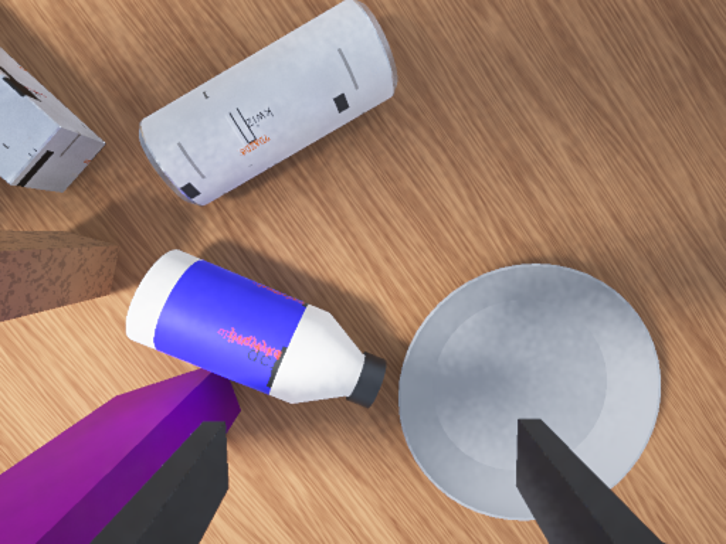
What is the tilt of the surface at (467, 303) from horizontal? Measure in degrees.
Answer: 32
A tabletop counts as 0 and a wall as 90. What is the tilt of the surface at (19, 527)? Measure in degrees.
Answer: 90
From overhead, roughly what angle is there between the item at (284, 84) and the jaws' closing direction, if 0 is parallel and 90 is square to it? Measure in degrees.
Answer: 29
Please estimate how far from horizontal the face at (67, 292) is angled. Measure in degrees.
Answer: 90
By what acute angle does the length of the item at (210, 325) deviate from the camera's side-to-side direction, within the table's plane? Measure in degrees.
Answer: 23
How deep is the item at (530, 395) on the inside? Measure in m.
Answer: 0.015
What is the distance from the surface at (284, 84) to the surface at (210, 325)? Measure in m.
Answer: 0.126
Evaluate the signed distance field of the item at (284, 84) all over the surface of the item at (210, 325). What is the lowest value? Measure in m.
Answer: 0.028
